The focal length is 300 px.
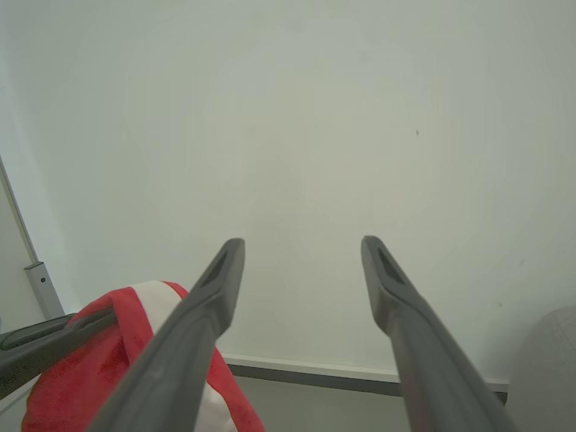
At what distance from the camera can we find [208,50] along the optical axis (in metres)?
0.563

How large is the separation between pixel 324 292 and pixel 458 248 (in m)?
0.274

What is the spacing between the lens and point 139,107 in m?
0.646

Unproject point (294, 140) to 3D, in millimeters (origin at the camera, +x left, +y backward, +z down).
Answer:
(-13, -551, -137)

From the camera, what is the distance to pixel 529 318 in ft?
1.562

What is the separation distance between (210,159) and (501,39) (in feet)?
1.730

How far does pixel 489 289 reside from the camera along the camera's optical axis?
0.490 meters

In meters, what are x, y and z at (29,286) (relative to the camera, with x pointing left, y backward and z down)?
(0.623, -0.733, 0.170)

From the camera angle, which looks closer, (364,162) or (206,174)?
(364,162)

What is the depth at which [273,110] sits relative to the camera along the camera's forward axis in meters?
0.550

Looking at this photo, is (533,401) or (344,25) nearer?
(533,401)

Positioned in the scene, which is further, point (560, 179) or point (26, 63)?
point (26, 63)

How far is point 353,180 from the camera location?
20.88 inches

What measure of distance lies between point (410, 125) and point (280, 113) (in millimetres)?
227

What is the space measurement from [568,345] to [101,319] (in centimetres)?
49.5

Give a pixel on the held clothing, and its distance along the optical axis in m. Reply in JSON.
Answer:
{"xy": [80, 372], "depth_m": 0.199}

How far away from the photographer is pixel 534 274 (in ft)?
1.498

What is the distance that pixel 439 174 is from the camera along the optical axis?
1.562 ft
